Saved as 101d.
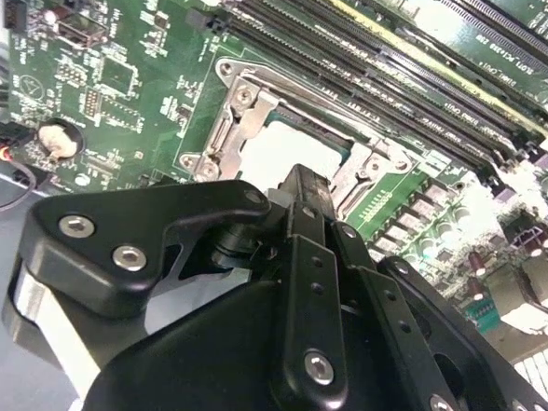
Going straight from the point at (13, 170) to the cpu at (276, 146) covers 0.162 meters.
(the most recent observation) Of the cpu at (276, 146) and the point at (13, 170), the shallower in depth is the cpu at (276, 146).
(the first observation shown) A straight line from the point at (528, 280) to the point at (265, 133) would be 0.166 meters long.
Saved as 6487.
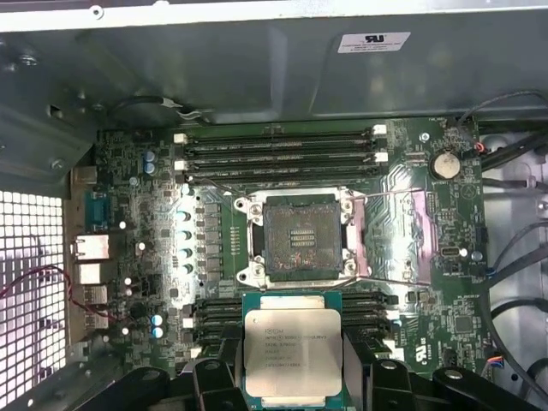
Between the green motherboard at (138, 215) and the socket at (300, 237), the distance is 0.128 meters.
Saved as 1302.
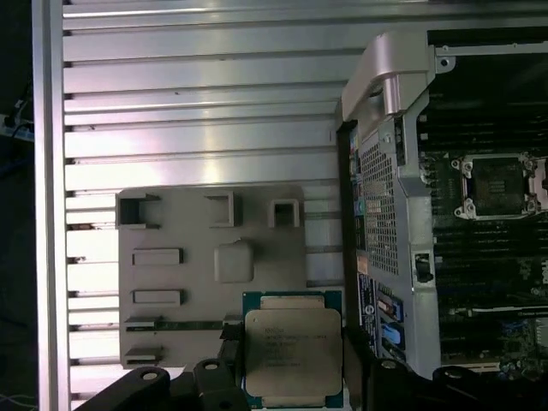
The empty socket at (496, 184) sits 0.384 meters from the camera.
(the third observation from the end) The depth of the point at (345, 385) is 0.062 meters.
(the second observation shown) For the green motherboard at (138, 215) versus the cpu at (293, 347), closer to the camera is the cpu.
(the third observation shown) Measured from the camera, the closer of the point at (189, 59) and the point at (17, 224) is the point at (189, 59).
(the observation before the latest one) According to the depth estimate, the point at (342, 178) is 0.262 meters from the camera.
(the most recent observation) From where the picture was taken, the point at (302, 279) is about 0.395 meters away.
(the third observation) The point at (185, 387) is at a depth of 0.102 meters.
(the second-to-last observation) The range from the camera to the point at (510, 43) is 0.150 meters.
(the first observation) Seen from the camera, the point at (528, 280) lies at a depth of 0.202 meters.
